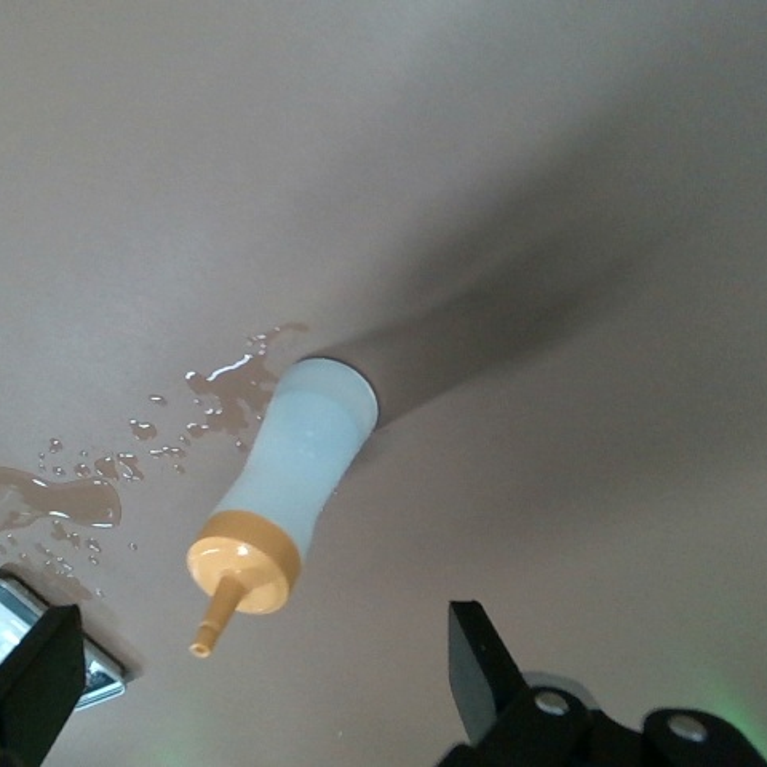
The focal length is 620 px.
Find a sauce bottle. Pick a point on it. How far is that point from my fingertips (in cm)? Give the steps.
Where the fingertips would meet: at (268, 611), depth: about 16.4 cm
Sauce bottle: at (296, 462), depth: about 33.5 cm
Forward = object depth - fingertip depth = 33.5 - 16.4 = 17.1 cm
Right of the fingertips: about 0.4 cm
Down from the fingertips: about -1.8 cm
Distance = sqrt(forward^2 + right^2 + down^2) = sqrt(17.1^2 + 0.4^2 + (-1.8)^2) = 17.2 cm
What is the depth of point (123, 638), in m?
0.687
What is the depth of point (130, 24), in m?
0.329
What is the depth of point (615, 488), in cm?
39.0
